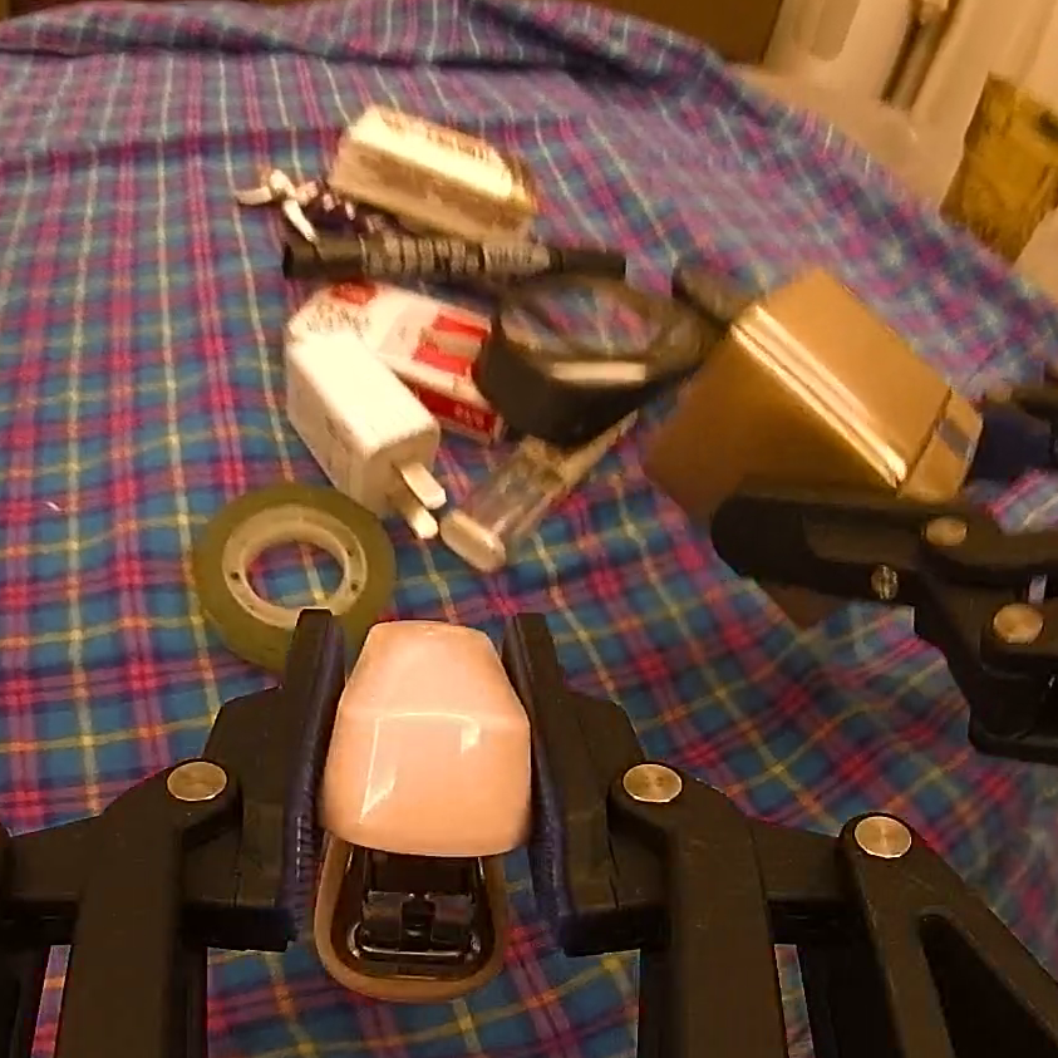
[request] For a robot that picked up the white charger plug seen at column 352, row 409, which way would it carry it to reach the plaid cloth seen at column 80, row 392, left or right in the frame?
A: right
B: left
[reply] B
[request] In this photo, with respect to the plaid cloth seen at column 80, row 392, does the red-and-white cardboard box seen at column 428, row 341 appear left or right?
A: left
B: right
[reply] B
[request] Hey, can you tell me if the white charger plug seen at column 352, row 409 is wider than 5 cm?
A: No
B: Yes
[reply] A
